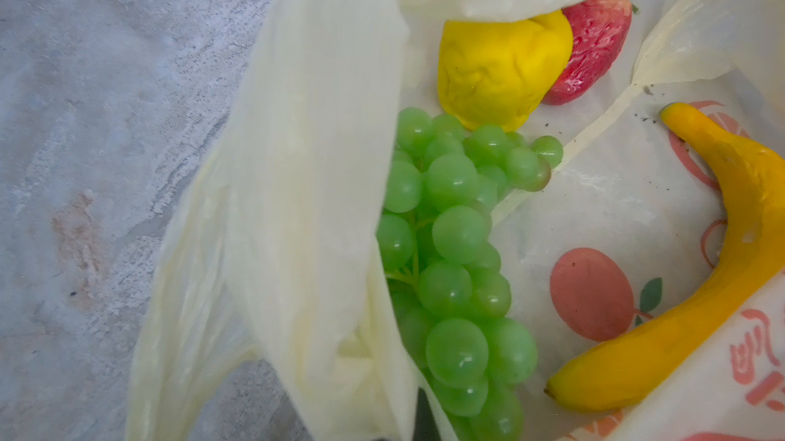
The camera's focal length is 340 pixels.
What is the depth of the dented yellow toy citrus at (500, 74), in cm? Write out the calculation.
Real span ≈ 6.2 cm
Endpoints: (438, 80), (564, 68)
Apparent span = √((564 − 438)² + (80 − 68)²) = 127 px
Depth = focal length × real span ÷ apparent span = 340 × 6.2 ÷ 127 = 16.6 cm
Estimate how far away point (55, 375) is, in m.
0.142
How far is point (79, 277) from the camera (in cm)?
15.7
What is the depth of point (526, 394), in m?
0.155
